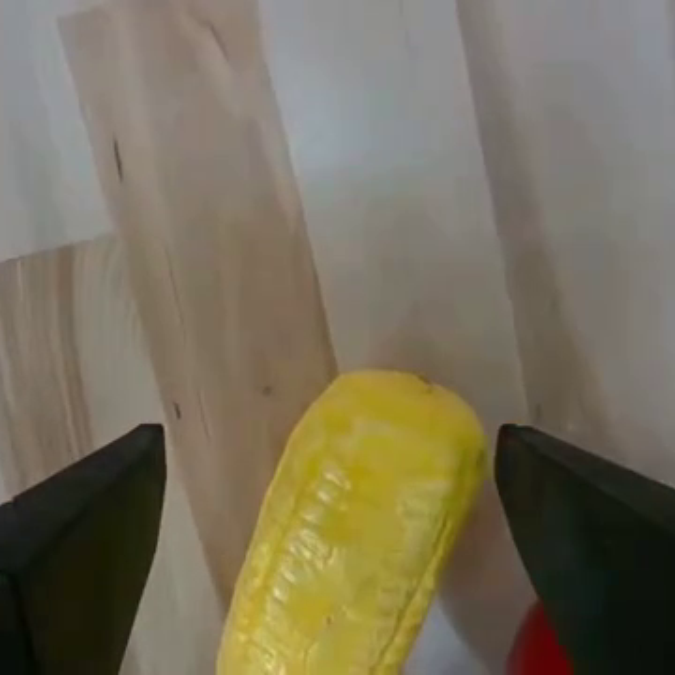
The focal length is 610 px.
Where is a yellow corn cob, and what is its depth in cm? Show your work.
Position in the image: (379, 475)
Edges: (264, 502), (436, 576)
Apparent size = sqrt((436 - 264)^2 + (576 - 502)^2) = 187 px
True size ≈ 3.7 cm
Depth = focal length * true size / apparent size = 610 * 3.7 / 187 = 12.1 cm
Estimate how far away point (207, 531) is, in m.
0.154
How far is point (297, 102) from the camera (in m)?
0.137
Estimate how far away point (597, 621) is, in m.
0.077
